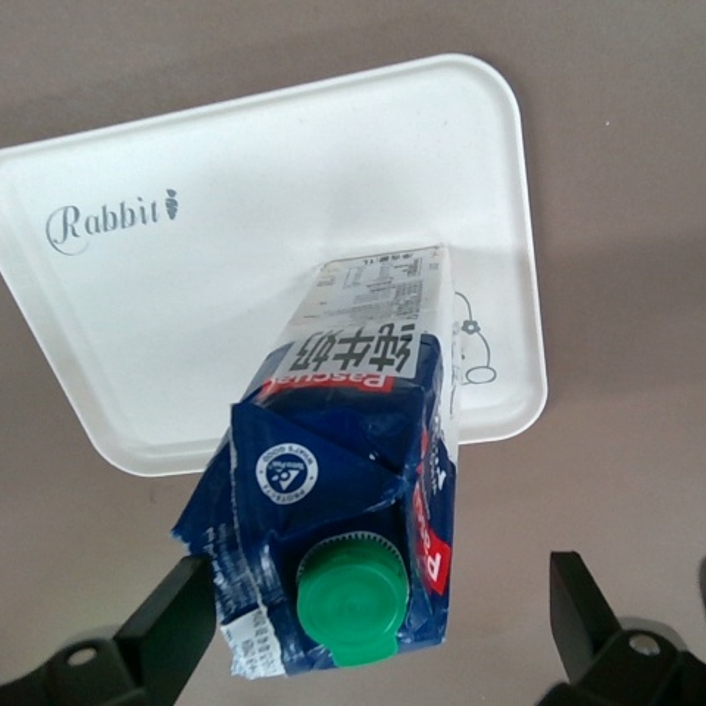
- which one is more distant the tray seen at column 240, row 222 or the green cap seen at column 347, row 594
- The tray.
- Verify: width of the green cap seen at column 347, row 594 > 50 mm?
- No.
